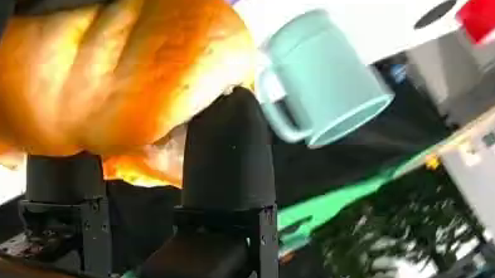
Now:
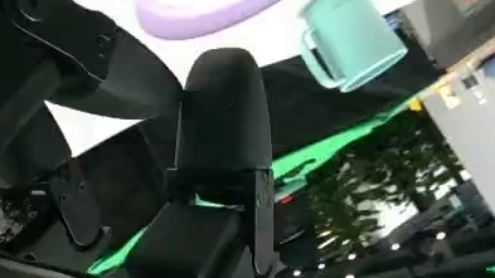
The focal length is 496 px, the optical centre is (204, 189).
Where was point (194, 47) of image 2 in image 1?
hidden
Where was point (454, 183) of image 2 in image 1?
[476, 242]
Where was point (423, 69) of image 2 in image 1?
[433, 125]
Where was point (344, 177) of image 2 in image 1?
[360, 232]
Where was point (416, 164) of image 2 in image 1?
[436, 221]
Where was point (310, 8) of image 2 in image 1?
[275, 40]
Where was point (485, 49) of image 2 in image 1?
out of view
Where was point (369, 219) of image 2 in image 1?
out of view
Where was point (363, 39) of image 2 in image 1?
[334, 83]
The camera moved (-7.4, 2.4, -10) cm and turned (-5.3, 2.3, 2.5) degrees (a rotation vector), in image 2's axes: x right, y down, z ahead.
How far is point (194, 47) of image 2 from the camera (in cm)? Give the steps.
Match in image 1: hidden, so can't triangulate
Estimated depth ≈ 45.2 cm
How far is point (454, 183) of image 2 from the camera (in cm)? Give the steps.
Match in image 1: (476, 242)
Lens distortion: small
Without the rotation = (476, 242) rotated by (5.3, -2.3, -2.5) degrees = (451, 184)
Disparity in x = 451 − 454 = -3 px, too small to triangulate
Estimated depth ≈ 448.9 cm
